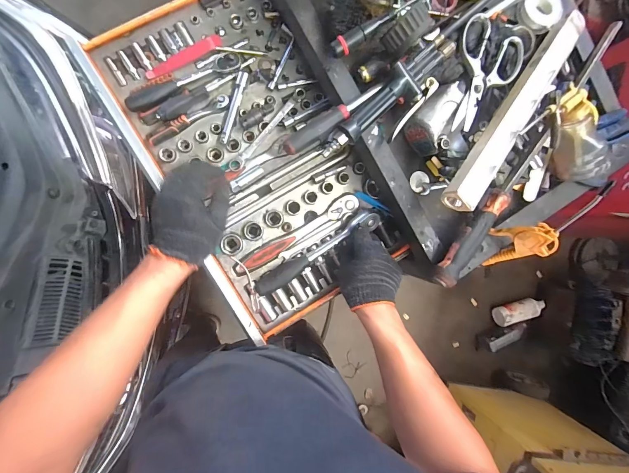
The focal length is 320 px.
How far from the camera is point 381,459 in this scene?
0.285m

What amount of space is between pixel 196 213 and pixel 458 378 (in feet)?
6.039

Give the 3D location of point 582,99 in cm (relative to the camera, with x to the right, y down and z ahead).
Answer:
(42.1, -21.6, 49.9)

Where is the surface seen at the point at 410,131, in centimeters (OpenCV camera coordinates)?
(15.4, -16.8, 50.9)

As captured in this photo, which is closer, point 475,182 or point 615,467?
point 475,182

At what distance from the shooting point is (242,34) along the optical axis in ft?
1.798

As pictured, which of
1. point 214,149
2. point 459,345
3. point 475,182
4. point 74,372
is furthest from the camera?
point 459,345

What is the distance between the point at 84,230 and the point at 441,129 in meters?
0.763

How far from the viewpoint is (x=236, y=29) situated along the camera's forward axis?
0.546 metres

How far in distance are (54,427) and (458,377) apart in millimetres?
1886

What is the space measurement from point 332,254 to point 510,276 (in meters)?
1.392

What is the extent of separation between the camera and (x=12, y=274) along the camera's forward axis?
0.655 meters

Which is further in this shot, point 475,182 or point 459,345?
point 459,345

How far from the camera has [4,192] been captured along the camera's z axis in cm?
62.4

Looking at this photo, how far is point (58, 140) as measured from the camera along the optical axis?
678mm

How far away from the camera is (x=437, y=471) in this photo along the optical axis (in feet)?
1.335

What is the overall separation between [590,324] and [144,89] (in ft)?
6.510

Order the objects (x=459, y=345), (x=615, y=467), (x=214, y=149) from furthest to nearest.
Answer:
(x=459, y=345) → (x=615, y=467) → (x=214, y=149)

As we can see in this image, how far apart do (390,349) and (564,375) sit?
1.719 metres

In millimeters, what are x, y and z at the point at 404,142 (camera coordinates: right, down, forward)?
(152, -158, 536)

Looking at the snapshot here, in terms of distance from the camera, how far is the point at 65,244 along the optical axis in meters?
0.712

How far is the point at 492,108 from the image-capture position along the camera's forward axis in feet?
1.773
